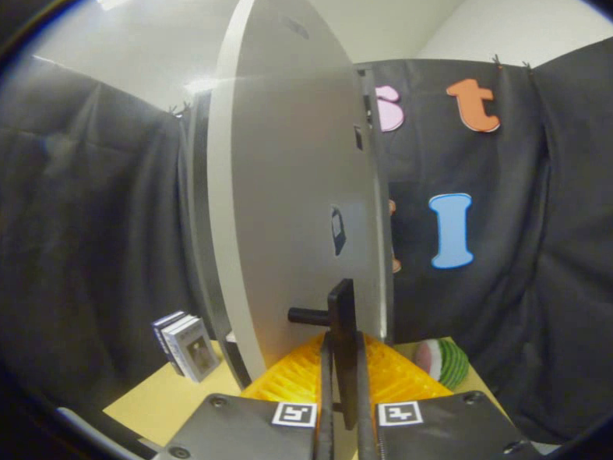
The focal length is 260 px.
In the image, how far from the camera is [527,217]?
0.578 metres

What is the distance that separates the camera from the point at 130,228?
87.9cm

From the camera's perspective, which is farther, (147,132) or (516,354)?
(147,132)

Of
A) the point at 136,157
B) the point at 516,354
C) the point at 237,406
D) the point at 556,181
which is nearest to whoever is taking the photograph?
the point at 237,406

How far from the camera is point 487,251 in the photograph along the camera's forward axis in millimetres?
664

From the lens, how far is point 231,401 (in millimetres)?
67

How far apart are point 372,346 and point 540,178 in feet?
2.789

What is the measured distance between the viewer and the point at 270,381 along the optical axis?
90 mm

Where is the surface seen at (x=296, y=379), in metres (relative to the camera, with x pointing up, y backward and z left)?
(-0.073, -0.092, 0.007)

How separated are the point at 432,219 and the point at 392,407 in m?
0.770

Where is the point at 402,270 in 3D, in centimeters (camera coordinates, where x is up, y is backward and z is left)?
(-15.5, -79.8, -31.6)

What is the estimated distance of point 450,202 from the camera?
0.697 meters

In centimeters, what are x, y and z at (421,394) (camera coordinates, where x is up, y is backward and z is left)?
(-7.3, -7.1, -4.1)

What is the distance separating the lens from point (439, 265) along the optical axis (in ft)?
2.445

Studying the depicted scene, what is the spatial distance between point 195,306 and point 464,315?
45.48 inches

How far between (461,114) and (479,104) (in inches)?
3.23

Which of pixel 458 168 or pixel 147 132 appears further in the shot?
pixel 147 132

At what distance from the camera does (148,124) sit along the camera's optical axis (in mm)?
927

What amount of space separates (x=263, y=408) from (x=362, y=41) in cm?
204.0

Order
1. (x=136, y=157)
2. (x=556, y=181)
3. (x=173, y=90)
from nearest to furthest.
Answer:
(x=556, y=181), (x=136, y=157), (x=173, y=90)

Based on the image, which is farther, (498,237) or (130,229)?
(130,229)

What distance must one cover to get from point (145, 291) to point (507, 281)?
1.389 m

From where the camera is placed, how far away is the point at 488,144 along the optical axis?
23.86 inches
